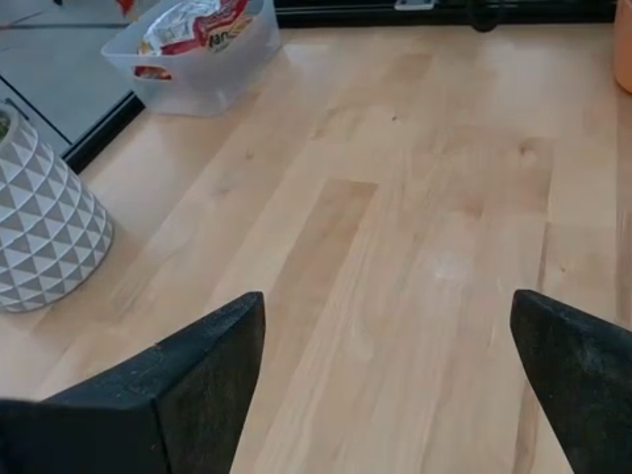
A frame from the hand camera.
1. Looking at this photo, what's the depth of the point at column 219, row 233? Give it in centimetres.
38.7 cm.
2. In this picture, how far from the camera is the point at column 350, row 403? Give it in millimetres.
261 mm.
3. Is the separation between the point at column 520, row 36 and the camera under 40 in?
Yep.
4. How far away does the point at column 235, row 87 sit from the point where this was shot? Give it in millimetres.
517 mm.
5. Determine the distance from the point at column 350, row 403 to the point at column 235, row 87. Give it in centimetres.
39.8 cm.
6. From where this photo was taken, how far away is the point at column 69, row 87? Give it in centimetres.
279.2 cm.
